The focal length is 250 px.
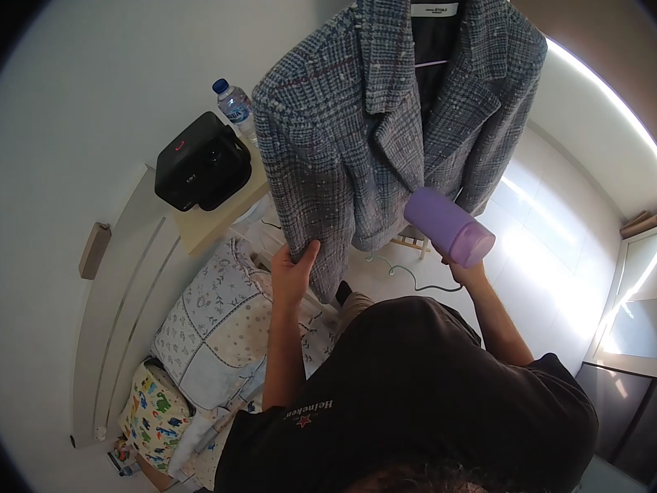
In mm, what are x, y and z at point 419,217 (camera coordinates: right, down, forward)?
(163, -54, 433)

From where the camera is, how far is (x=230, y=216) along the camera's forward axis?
602mm

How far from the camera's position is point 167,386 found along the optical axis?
77.7cm

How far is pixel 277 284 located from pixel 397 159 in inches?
11.09

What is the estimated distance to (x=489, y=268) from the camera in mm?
1270

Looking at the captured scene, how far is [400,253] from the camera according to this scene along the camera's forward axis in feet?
4.890

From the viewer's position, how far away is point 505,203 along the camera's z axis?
1.333 m

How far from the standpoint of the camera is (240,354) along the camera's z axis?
76.7 cm

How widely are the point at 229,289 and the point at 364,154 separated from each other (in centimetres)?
68.3

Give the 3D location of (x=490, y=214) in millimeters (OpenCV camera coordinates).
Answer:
(979, -206, 1300)

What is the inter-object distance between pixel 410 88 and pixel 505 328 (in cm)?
40.0

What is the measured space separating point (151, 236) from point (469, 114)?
0.851 metres

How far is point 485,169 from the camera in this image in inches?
17.14

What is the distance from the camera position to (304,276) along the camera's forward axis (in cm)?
42.5

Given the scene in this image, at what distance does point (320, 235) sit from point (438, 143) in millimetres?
249

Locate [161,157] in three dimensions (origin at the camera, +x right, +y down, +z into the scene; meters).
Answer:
(-0.401, -0.216, 0.478)

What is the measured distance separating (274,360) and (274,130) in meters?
0.373

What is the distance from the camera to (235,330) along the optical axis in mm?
759
